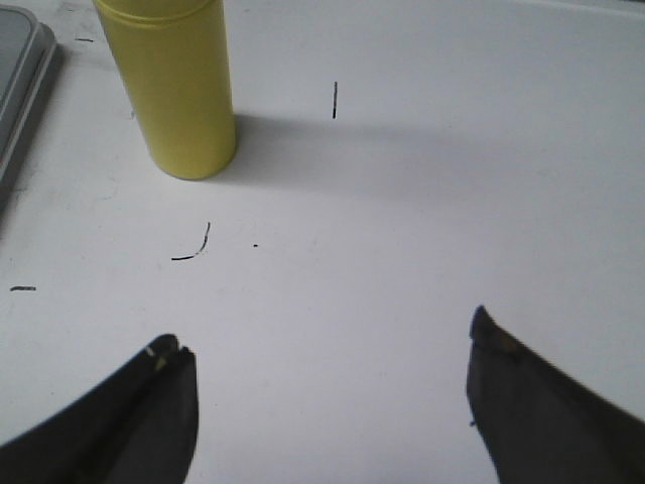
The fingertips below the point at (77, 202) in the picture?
Yes
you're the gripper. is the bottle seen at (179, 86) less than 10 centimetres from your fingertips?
No
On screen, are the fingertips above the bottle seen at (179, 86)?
No
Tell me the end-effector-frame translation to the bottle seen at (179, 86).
Left 8.2 centimetres / up 4.8 centimetres / forward 19.0 centimetres
